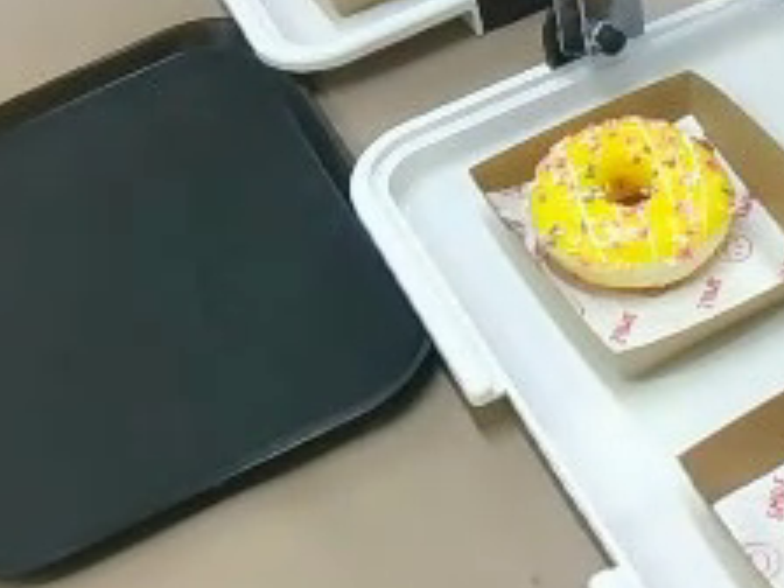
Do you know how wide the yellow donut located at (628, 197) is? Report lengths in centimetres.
Best guess: 9.3cm.
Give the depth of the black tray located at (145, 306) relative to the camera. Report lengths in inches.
Depth: 24.7in.
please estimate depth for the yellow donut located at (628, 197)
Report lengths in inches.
Maybe 23.0in.
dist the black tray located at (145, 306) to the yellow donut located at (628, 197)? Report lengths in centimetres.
It comes to 24.8cm.
